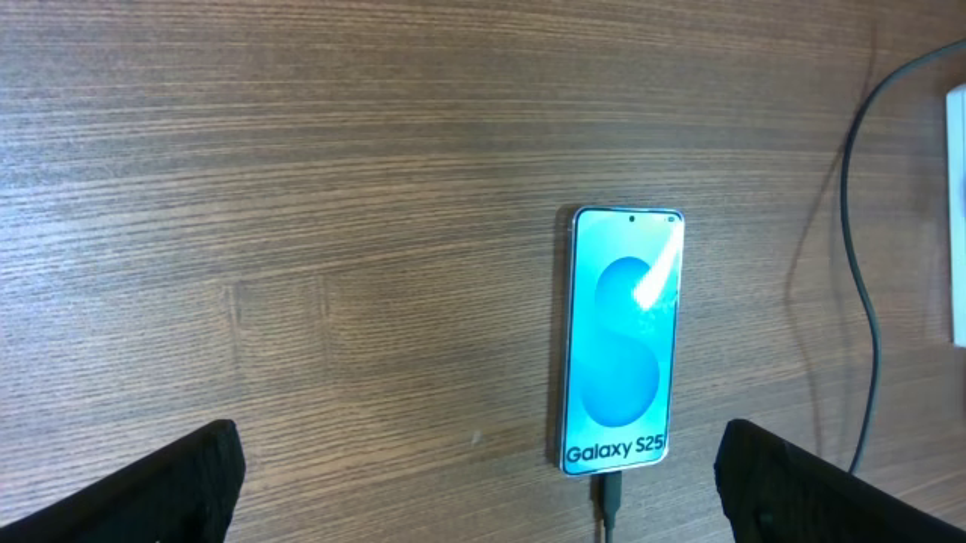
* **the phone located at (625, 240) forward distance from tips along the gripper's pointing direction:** 17.0 cm
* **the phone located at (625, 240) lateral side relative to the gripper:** right
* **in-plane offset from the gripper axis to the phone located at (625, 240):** right: 7.6 cm, down: 2.6 cm
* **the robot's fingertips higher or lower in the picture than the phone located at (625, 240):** lower
